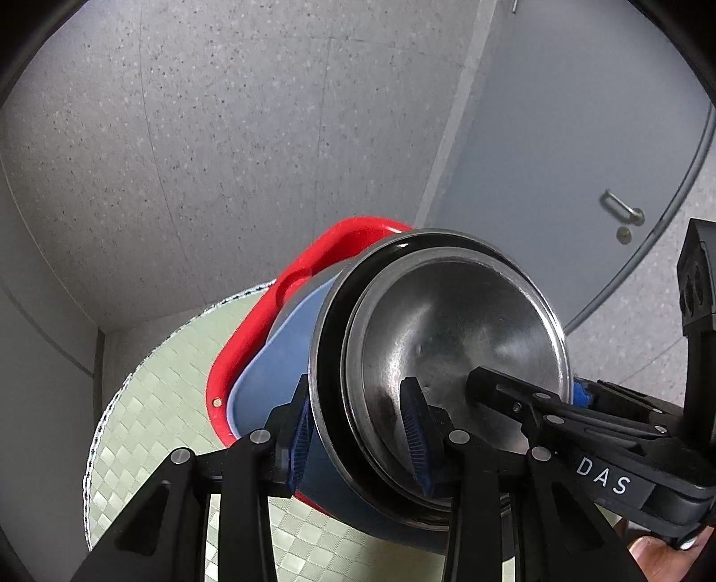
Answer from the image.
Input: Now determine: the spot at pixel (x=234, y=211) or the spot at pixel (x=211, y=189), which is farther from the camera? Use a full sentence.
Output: Of the spot at pixel (x=234, y=211) and the spot at pixel (x=211, y=189), the more distant from the viewpoint is the spot at pixel (x=234, y=211).
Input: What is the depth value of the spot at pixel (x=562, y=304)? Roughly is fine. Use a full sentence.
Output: From where the picture was taken, the spot at pixel (x=562, y=304) is about 26 inches away.
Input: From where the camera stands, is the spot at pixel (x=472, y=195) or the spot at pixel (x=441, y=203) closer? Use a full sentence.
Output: From the camera's viewpoint, the closer of the spot at pixel (x=472, y=195) and the spot at pixel (x=441, y=203) is the spot at pixel (x=472, y=195).
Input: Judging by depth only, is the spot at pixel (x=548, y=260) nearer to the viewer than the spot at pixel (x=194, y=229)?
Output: yes
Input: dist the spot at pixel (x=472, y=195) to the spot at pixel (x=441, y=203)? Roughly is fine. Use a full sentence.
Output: Measured point to point, the spot at pixel (x=472, y=195) and the spot at pixel (x=441, y=203) are 7 inches apart.
